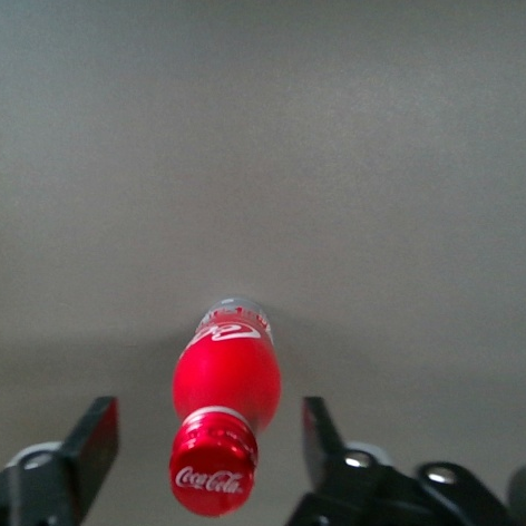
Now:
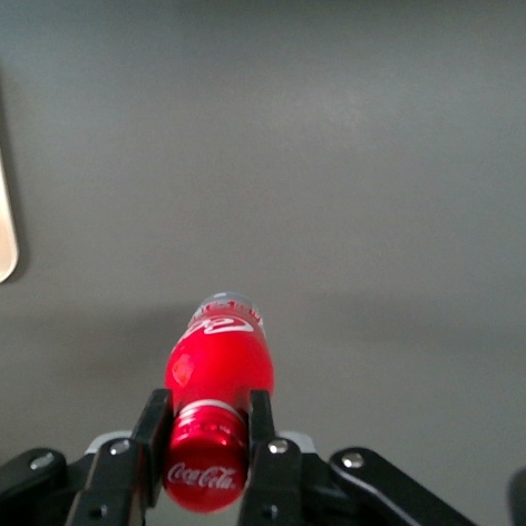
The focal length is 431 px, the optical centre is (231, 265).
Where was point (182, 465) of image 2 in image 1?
moved
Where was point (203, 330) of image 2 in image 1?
moved
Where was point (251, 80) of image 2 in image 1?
[285, 48]
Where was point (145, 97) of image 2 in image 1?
[132, 73]
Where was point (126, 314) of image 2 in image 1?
[98, 389]
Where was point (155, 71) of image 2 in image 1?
[147, 37]
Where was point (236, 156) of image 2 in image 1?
[263, 157]
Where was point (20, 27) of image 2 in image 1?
out of view
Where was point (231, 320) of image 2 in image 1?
moved
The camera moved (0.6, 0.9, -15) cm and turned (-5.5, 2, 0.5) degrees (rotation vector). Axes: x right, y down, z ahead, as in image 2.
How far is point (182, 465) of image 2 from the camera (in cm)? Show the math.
Match in image 1: it moved, so can't triangulate
Estimated depth ≈ 12.2 cm
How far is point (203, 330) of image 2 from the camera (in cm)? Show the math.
Match in image 1: it moved, so can't triangulate
Estimated depth ≈ 18.6 cm
